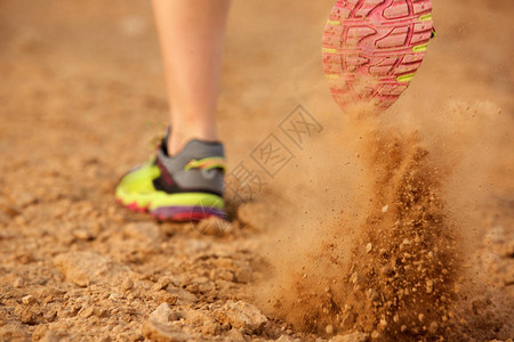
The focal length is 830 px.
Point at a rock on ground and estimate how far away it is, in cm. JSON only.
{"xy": [89, 268], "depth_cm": 106.4}
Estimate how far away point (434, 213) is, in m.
0.962
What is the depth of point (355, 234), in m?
0.962
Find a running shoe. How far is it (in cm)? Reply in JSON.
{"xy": [177, 184], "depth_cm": 126.7}
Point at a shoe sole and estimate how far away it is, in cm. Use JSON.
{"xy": [171, 210], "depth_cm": 125.0}
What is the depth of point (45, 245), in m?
1.161
